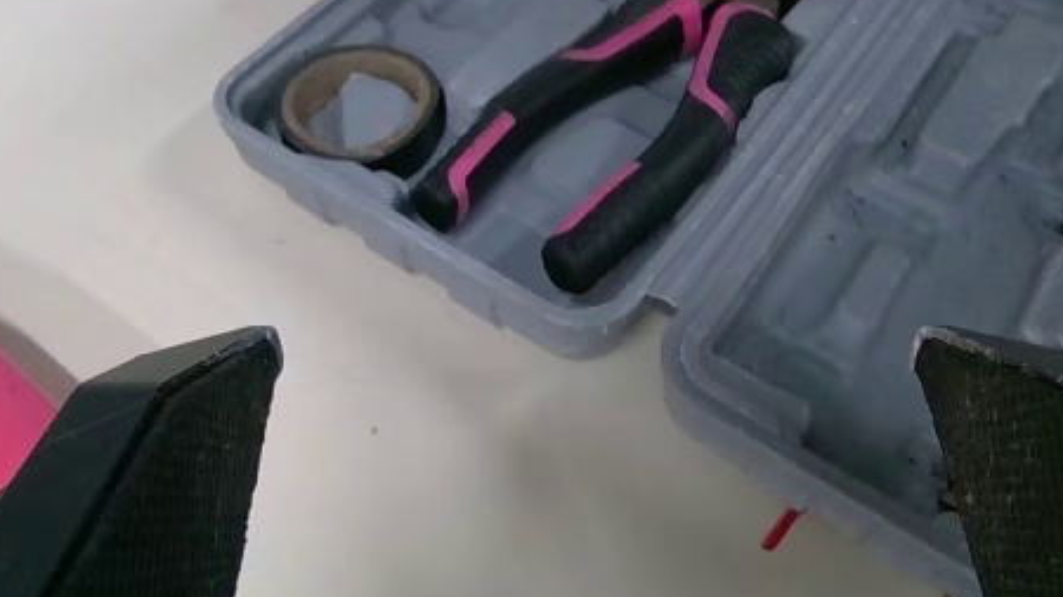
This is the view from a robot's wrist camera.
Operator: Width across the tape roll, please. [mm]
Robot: 42 millimeters
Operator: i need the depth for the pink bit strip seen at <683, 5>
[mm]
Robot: 247 millimeters
